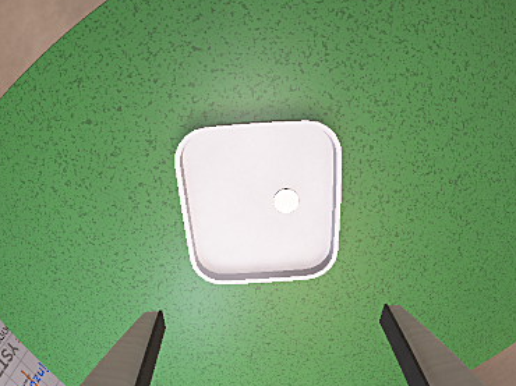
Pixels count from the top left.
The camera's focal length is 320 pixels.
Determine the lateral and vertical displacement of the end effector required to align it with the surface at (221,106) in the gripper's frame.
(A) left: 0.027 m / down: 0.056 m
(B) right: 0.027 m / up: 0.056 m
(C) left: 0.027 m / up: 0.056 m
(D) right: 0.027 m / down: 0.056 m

C

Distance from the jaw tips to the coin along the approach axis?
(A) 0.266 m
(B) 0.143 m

B

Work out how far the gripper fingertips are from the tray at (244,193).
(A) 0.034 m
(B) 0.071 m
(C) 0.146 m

C

